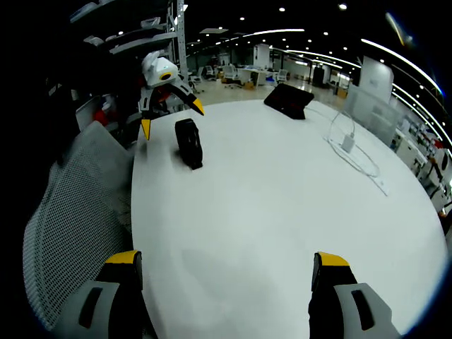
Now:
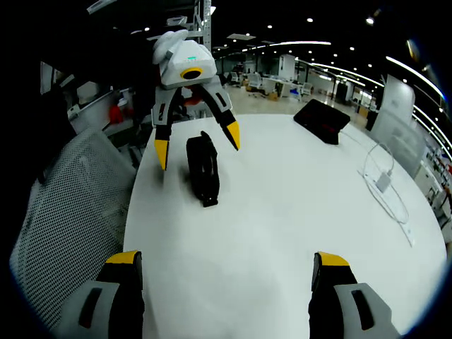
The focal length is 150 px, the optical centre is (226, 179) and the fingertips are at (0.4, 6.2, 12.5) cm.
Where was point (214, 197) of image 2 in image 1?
[199, 161]
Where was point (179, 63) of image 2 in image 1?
[159, 71]
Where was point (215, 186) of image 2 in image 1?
[199, 153]
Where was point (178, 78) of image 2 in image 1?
[158, 80]
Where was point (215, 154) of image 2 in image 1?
[197, 130]
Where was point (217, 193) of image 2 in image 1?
[201, 158]
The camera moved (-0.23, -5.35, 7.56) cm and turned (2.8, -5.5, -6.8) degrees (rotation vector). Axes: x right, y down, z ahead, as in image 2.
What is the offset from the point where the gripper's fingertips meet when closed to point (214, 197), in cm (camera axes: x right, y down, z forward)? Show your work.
Match in image 1: (199, 161)
Lens distortion: small
Corrected for the turn = (199, 161) rotated by (-2.8, 5.5, 6.8) degrees = (216, 166)
Parallax in y = 166 − 197 = -31 px
Pixels from centre = 166 − 179 = -13 px
Depth = (focal length × move down − pixels from centre × move ahead) ÷ parallax = (150 × (-5.35) − (-13) × 7.56) ÷ (-31) = (-802.5 − (-98.28)) ÷ (-31) = -704.22 ÷ (-31) = 22.7 cm
Right of the camera = (x − centre x) × depth ÷ focal length = (214 − 226) × 22.7 ÷ 150 = -1.8 cm
Down from the camera = (y − centre y) × depth ÷ focal length = (197 − 179) × 22.7 ÷ 150 = 2.7 cm
Offset = (right, down, depth) − fingertips = (-1.8, 2.7, 22.7) − (0.4, 6.2, 12.5) = (-2.2, -3.5, 10.2) cm
Between the fingers? no
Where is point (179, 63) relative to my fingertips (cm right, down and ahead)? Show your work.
Match in image 1: (159, 71)
Lens distortion: too large to triangulate
Depth ≈ 13.2 cm
Right of the camera ≈ -5.6 cm
Down from the camera ≈ -13.8 cm
Offset = (right, down, depth) − fingertips = (-5.6, -13.8, 13.2) − (0.4, 6.2, 12.5) = (-6.0, -20.0, 0.7) cm
Between the fingers? no
